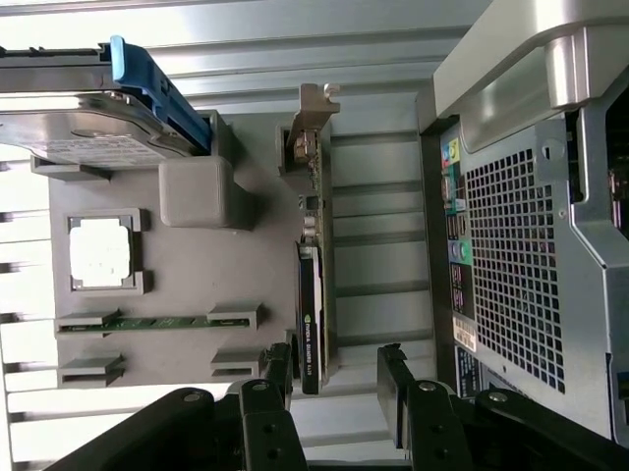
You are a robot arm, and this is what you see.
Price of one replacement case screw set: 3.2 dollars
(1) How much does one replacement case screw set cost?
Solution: One replacement case screw set costs 3.2 dollars.
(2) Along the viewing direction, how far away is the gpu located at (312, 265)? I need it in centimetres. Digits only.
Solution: 22.5
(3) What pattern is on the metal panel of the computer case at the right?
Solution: The panel has a grid of small holes in it.
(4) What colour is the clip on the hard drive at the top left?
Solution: The clip on the hard drive is blue.
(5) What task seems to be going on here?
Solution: Sorting or assembling computer parts
